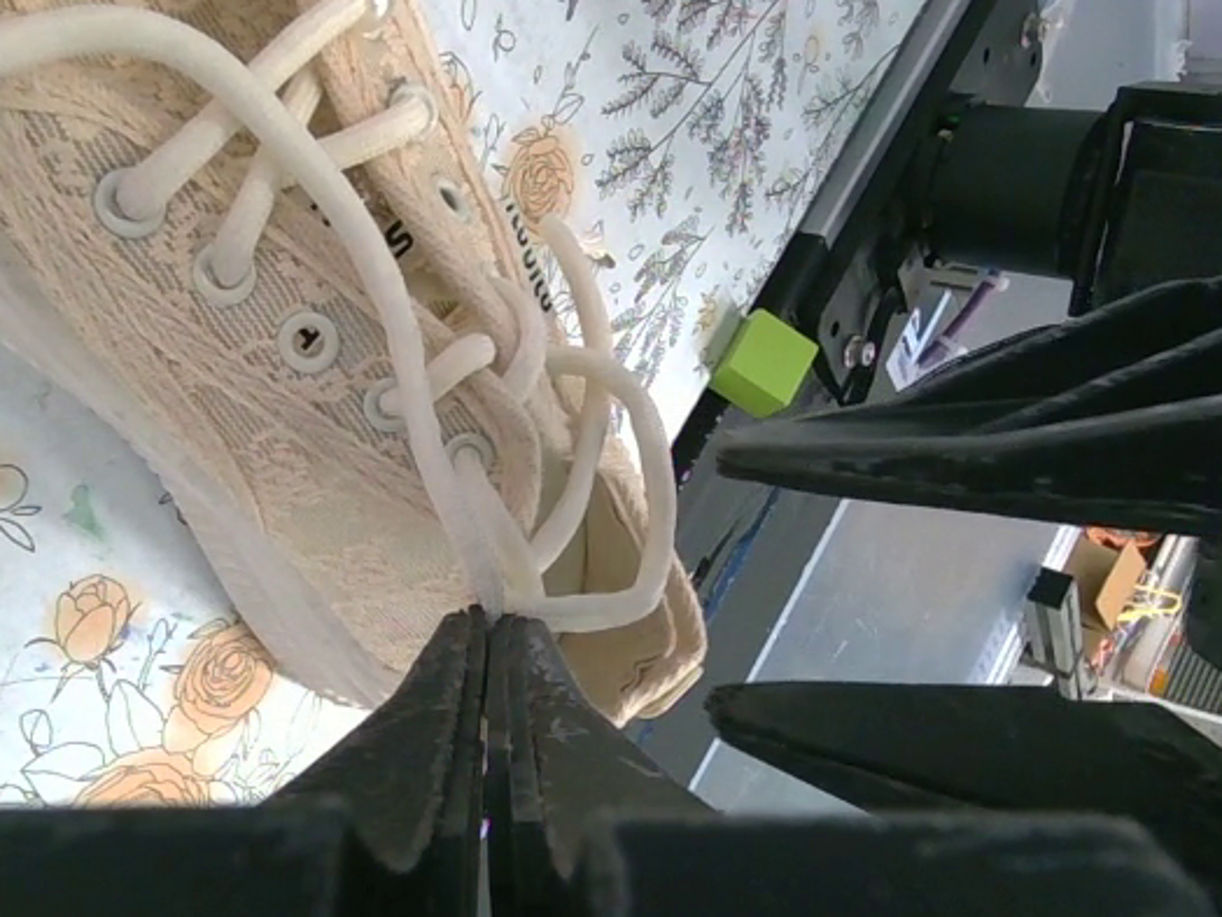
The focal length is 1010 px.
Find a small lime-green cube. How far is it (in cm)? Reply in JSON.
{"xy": [768, 360], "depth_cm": 34.5}
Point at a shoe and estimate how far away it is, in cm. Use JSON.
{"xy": [12, 103], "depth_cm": 12.1}
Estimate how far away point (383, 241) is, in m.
0.14
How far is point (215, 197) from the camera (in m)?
0.14
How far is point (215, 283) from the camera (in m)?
0.14
